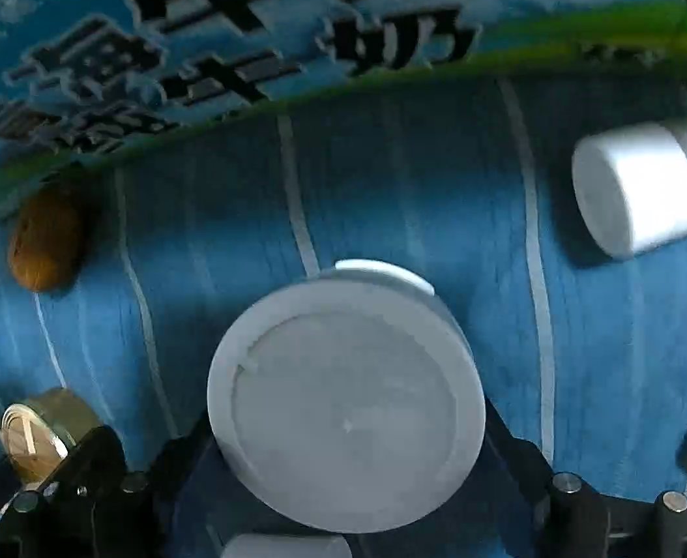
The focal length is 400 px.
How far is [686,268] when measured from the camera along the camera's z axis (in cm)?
9.5

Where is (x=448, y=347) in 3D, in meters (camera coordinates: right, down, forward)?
(0.021, 0.014, 0.080)

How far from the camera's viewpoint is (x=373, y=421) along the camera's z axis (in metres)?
0.09

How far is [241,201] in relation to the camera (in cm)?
11.8

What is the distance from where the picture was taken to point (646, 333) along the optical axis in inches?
3.87

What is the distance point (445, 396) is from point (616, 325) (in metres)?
0.06

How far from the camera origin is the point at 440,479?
0.08 meters

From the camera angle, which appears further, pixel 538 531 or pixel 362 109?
pixel 362 109

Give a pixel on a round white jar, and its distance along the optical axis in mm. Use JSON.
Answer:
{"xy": [345, 399], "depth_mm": 85}

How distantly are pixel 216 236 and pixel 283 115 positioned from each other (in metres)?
0.04

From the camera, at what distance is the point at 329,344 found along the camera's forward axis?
84 mm

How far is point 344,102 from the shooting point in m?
0.11

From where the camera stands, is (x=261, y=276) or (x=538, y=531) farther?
(x=261, y=276)

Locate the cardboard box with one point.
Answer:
(221, 19)

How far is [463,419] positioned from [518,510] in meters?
0.02

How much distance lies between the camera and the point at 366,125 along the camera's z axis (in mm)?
110

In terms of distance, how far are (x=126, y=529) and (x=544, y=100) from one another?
149 millimetres

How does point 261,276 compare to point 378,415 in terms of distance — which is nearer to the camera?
point 378,415

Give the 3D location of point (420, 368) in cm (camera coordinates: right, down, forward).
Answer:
(1.6, 1.9, 8.2)
